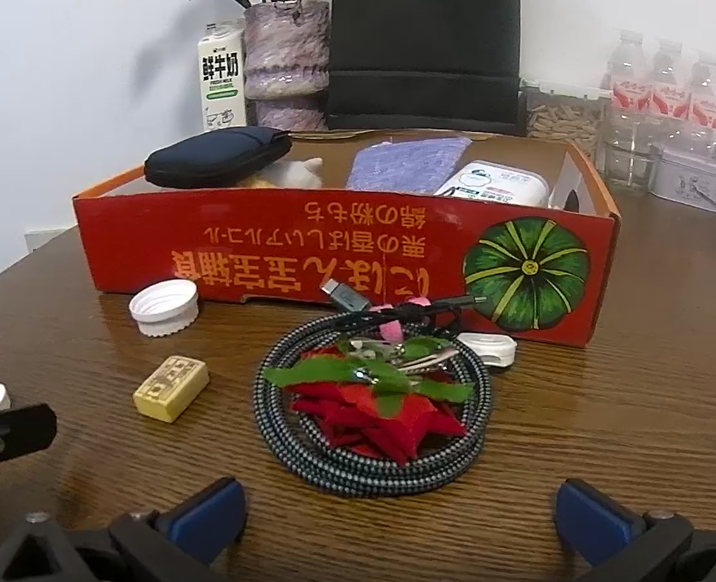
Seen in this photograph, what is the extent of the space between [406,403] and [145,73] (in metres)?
0.964

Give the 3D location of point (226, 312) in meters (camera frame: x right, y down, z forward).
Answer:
(-0.079, 0.011, 0.279)

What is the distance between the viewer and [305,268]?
0.841ft

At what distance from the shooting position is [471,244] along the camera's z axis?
0.724ft

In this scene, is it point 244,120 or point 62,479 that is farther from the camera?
point 244,120

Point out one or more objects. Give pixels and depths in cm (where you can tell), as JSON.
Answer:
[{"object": "box", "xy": [337, 253], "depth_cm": 24.6}, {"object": "cap", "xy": [165, 306], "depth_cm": 25.8}, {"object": "cable coil", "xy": [359, 482]}, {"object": "yellow block", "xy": [171, 388], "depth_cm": 19.7}, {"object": "white pack", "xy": [495, 183], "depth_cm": 29.9}]

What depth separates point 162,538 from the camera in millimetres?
74

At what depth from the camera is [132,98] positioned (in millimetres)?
876

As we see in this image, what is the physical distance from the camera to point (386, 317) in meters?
0.203

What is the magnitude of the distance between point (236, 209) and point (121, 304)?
0.121 meters

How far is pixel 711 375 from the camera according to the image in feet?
0.669

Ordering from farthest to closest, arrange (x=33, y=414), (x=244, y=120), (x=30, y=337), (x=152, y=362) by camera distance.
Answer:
(x=244, y=120), (x=30, y=337), (x=152, y=362), (x=33, y=414)

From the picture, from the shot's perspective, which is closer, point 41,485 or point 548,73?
point 41,485

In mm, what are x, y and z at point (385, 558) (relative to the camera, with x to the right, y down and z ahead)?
(7, 83, 133)

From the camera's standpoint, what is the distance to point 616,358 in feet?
0.726

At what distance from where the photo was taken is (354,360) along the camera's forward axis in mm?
163

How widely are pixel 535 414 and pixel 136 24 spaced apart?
1.019m

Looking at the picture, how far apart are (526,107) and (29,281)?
610 millimetres
